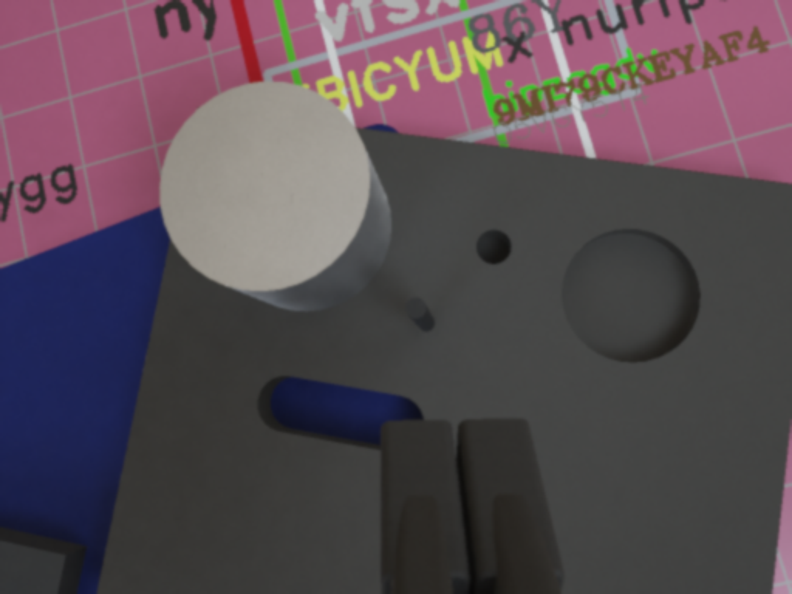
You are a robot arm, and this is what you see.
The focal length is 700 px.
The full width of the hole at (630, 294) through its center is 4cm.
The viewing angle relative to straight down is 9°.
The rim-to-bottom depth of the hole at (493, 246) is 1cm.
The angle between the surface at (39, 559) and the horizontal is 1°.
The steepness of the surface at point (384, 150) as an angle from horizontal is 0°.
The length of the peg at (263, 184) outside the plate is 4cm.
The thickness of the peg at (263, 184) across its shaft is 5cm.
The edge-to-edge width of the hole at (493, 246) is 1cm.
